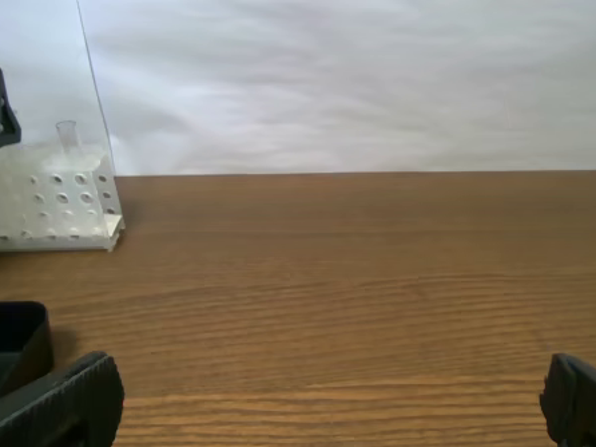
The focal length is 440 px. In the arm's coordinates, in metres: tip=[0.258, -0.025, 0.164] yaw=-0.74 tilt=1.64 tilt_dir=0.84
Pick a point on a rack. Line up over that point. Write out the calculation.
Rack: at (19, 201)
Where the gripper would land: below the picture
Error right in the picture ≈ -0.308 m
Error up in the picture ≈ 0.277 m
Picture right, in the arm's axes = (cos(yaw), sin(yaw)) = (cos(-0.74), sin(-0.74)) = (0.738, -0.674)
Picture up, in the arm's axes = (-sin(yaw), cos(yaw)) = (0.674, 0.738)
Move = error right × picture right + error up × picture up = -0.308 × (0.738, -0.674) + 0.277 × (0.674, 0.738) = (-0.041, 0.412) m
Target = tip + move = (0.258, -0.025) + (-0.041, 0.412) = (0.217, 0.387) m
Distance to move = √((-0.041)² + 0.412²) = 0.414 m
Already lined up (within 0.02 m)? 0.414 ≥ 0.02, so no
